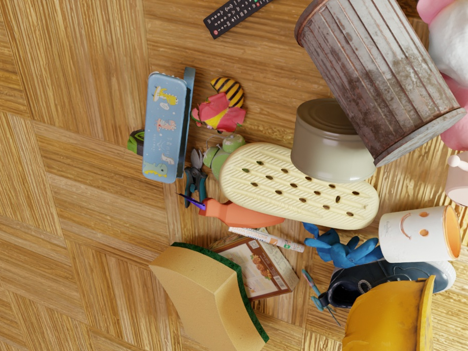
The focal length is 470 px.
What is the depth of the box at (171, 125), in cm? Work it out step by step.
Opposite edges: (187, 66), (173, 182)
Actual span across the view ≈ 20.0 cm
Span in the image = √((187 − 173)² + (182 − 66)²) = 117 px
Depth = focal length × actual span / span in the image = 470 × 20.0 / 117 = 80.3 cm
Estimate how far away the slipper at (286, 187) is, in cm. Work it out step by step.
Opposite edges: (221, 167), (378, 207)
Actual span across the view ≈ 26.8 cm
Span in the image = √((378 − 221)² + (207 − 167)²) = 162 px
Depth = focal length × actual span / span in the image = 470 × 26.8 / 162 = 77.8 cm
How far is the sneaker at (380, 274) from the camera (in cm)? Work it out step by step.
Opposite edges: (317, 296), (455, 272)
Actual span across the view ≈ 24.0 cm
Span in the image = √((455 − 317)² + (296 − 272)²) = 140 px
Depth = focal length × actual span / span in the image = 470 × 24.0 / 140 = 80.6 cm
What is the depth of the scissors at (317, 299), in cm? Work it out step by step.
Opposite edges: (301, 269), (340, 326)
Actual span across the view ≈ 13.0 cm
Span in the image = √((340 − 301)² + (326 − 269)²) = 69 px
Depth = focal length × actual span / span in the image = 470 × 13.0 / 69 = 88.6 cm
